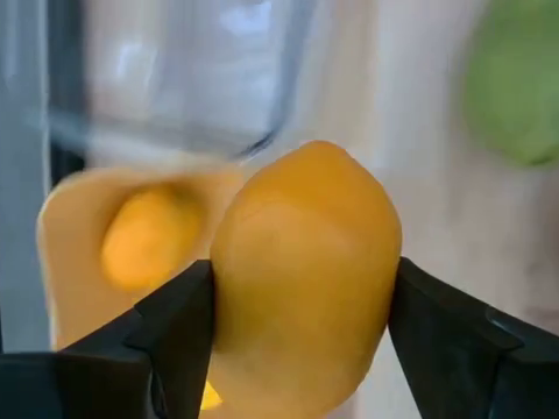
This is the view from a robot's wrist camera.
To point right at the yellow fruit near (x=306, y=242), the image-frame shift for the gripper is up.
